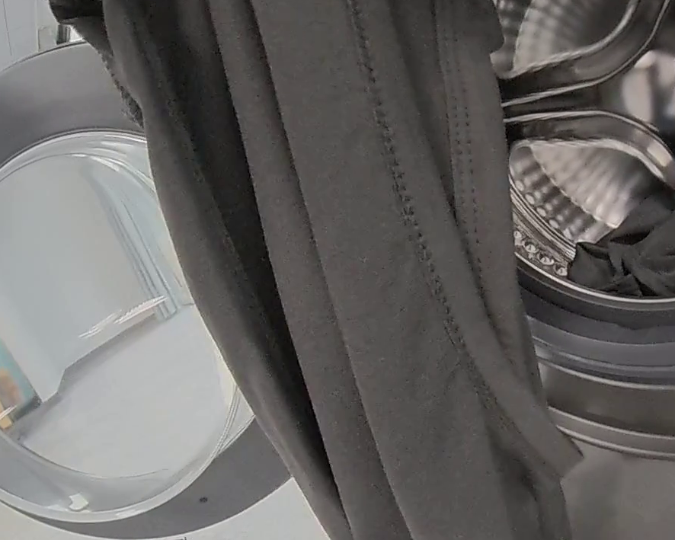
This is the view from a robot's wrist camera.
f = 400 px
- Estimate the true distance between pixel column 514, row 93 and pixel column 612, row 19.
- 15.8 centimeters
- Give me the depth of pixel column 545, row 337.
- 26.6 centimeters
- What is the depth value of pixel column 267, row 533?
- 58.5 centimeters
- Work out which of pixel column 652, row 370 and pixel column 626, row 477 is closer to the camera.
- pixel column 652, row 370
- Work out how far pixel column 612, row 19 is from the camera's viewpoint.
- 34.3 centimeters
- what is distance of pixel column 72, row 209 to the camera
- 27.9 centimeters
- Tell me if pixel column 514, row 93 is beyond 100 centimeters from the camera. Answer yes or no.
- no
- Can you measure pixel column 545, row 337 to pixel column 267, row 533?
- 58.7 centimeters
